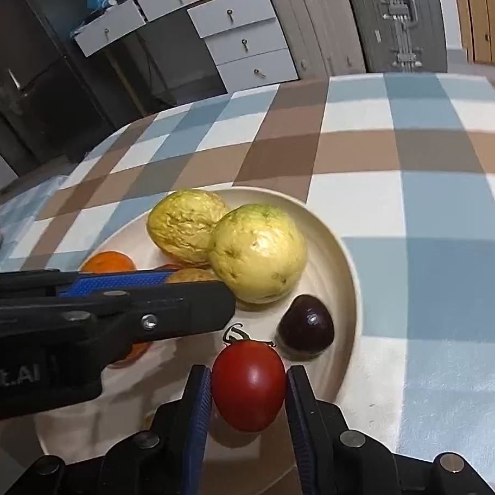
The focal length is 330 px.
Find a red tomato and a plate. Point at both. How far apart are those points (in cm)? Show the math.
Red tomato: pixel (248, 386), depth ≈ 11.2 cm
Plate: pixel (346, 268), depth ≈ 14.7 cm
Difference in the image plane ≈ 6.3 cm
Depth difference = 14.7 - 11.2 = 3.5 cm
Total distance = √(difference in the image plane² + depth difference²) = √(6.3² + 3.5²) = 7.2 cm
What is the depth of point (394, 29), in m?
0.860
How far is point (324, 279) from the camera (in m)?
0.166
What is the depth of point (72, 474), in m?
0.068
